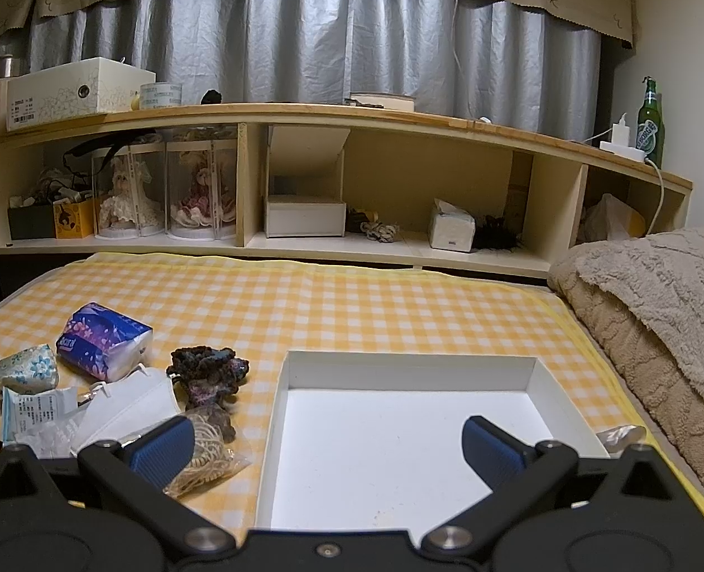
What's the z-distance of the purple tissue pack seen at <106, 341> from the camera?
42.4 cm
Pick the farther one: the spot at <63, 144> or the white box lid seen at <401, 443>.
The spot at <63, 144>
As seen in the photo, which lies farther from the camera: the spot at <416, 407> or the spot at <241, 483>?
The spot at <416, 407>
Estimate depth: the folded beige blanket seen at <675, 309>.
45.6 cm
